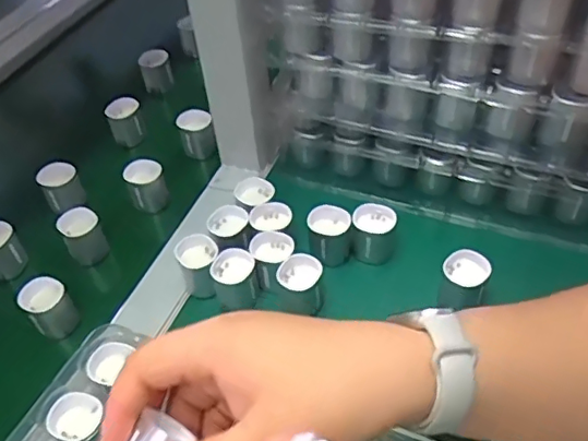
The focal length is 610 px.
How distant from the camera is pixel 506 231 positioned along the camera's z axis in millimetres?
464

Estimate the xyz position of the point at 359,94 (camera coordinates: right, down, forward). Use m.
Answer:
(0.049, -0.094, 0.455)

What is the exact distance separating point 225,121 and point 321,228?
0.122 meters

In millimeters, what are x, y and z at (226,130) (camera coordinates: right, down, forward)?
(-56, -74, 501)

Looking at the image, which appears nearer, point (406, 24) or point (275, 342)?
point (275, 342)

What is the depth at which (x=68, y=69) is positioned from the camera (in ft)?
4.329

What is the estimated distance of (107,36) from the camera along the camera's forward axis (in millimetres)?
1275

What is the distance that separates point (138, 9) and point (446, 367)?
3.770ft

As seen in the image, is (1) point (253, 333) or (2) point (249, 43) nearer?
(1) point (253, 333)

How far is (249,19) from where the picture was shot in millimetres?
427

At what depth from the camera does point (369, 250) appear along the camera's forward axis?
1.432ft

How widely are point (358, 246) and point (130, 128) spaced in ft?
0.848

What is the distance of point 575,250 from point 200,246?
10.77 inches

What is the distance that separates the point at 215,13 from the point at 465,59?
0.176 metres

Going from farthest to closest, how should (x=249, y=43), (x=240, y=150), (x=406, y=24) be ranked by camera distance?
(x=240, y=150), (x=249, y=43), (x=406, y=24)

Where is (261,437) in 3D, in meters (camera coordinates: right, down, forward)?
(-0.013, 0.088, 0.248)

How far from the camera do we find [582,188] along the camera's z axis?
434 millimetres

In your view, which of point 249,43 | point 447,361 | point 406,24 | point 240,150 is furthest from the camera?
point 240,150

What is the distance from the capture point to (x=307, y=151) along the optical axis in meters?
0.509

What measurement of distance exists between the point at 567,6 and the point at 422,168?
0.535 feet

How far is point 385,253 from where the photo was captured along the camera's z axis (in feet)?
1.443

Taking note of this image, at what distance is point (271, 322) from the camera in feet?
0.906

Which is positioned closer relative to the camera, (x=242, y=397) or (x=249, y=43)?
(x=242, y=397)
